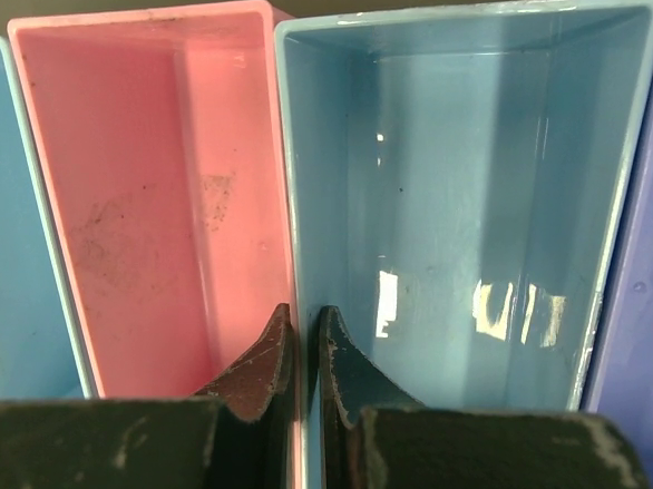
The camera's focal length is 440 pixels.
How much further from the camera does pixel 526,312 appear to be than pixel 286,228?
About 2.1 in
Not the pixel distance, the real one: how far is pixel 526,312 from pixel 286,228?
About 4.2 in
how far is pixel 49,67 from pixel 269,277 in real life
About 4.4 in
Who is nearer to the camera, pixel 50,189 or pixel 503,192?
Pixel 50,189
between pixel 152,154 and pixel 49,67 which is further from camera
Pixel 152,154
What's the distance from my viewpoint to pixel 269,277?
About 7.7 in
